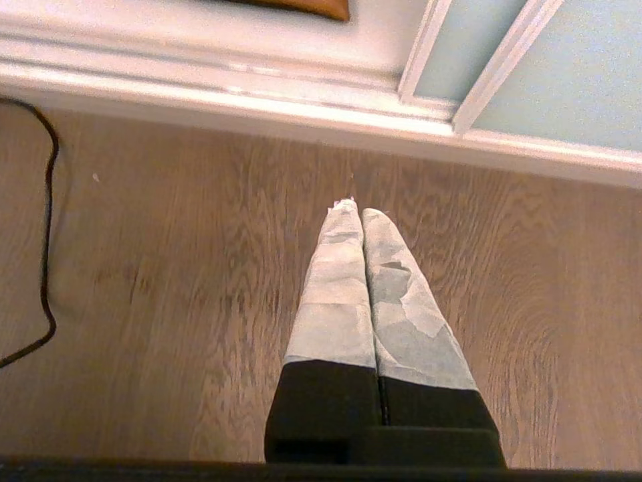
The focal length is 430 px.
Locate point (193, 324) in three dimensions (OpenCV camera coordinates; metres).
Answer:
(-0.194, 0.126, 0.649)

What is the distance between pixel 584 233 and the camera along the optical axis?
2.340ft

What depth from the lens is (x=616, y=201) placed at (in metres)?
0.731

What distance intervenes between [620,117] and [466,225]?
25.1cm

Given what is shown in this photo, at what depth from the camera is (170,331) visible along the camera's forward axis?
0.645m

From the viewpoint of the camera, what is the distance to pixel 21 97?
2.289 feet

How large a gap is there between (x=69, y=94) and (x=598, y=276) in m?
0.908

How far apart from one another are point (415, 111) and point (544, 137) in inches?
7.66

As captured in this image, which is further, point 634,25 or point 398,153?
point 398,153

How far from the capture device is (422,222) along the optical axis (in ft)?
2.287

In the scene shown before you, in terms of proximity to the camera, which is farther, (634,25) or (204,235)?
(204,235)

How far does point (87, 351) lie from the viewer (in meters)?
0.634

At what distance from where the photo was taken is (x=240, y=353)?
0.642 meters

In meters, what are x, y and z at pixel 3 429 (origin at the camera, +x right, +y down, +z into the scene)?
(-0.456, 0.271, 0.606)

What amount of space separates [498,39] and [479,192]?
26.3cm

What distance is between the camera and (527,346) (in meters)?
0.670

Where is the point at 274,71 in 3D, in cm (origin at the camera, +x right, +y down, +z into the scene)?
(-7.2, -26.1, 66.0)

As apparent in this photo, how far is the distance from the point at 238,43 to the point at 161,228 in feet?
1.028

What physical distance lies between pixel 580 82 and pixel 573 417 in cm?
48.9

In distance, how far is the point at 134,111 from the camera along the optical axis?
701 millimetres
